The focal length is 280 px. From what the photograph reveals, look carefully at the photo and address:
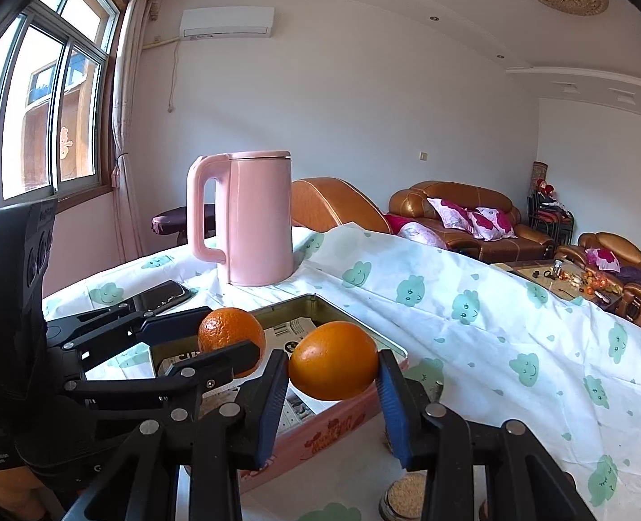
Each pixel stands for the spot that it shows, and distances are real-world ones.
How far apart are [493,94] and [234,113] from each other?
10.761 ft

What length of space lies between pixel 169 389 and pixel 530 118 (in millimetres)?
5095

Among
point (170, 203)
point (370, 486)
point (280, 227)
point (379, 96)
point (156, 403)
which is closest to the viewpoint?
point (156, 403)

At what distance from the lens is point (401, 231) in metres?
1.466

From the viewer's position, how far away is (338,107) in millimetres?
2308

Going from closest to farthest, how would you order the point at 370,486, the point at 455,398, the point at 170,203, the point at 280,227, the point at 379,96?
the point at 370,486
the point at 455,398
the point at 280,227
the point at 170,203
the point at 379,96

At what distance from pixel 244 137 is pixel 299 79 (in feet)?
2.443

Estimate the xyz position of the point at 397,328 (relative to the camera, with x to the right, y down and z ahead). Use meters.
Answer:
(0.097, 0.084, 0.329)

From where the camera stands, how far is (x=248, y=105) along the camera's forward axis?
6.769 feet

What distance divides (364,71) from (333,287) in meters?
2.680

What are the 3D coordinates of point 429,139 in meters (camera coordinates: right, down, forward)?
(1.180, -1.367, 2.682)

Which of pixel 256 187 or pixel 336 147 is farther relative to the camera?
pixel 336 147

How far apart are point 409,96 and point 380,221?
80.12 inches

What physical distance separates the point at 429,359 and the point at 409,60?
125.28 inches

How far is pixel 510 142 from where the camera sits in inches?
119.37

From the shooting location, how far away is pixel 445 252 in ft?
1.429

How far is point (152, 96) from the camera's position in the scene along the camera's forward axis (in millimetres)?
1713

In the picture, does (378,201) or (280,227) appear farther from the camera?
(378,201)

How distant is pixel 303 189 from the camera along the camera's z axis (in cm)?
156.1

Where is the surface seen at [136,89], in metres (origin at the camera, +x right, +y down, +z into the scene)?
(-1.559, -1.498, 1.616)

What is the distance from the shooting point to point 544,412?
183 millimetres

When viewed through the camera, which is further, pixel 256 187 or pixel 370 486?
pixel 256 187

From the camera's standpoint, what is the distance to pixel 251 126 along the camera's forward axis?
2.141 metres
